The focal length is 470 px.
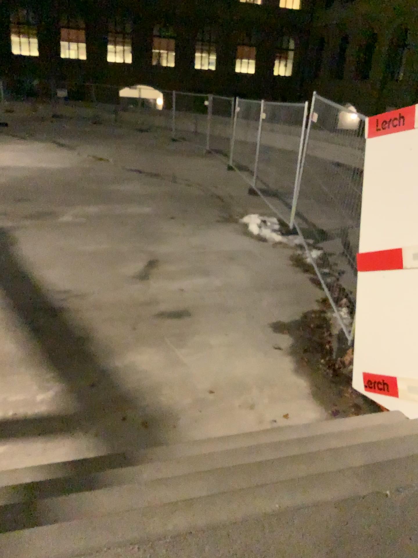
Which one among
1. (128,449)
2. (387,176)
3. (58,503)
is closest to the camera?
(58,503)

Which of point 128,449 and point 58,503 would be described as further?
point 128,449

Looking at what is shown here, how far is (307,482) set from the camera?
2035 mm

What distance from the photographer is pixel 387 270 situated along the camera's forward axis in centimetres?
339

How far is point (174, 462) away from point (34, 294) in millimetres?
3053

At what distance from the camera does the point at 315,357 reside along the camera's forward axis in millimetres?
4188

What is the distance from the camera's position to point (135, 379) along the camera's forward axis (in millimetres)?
3734

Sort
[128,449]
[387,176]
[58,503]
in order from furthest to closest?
[387,176]
[128,449]
[58,503]

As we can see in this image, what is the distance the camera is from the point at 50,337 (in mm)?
4164

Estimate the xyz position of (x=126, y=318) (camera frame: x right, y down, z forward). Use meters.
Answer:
(-0.81, 0.45, 4.61)

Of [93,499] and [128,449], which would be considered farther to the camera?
[128,449]

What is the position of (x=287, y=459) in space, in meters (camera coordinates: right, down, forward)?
(0.41, 0.96, 2.40)

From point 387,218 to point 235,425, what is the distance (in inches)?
71.9

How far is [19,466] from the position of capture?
8.66ft

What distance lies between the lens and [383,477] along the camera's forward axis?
78.7 inches

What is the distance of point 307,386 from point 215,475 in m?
1.75

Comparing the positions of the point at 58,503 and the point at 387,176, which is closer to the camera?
the point at 58,503

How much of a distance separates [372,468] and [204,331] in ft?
8.40

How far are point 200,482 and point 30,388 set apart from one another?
1904 mm

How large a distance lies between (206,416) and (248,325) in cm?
151

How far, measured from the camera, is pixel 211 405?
3.50m

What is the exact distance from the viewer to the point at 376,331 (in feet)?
11.4

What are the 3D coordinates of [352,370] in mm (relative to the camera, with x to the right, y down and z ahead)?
(1135, 766, 3674)
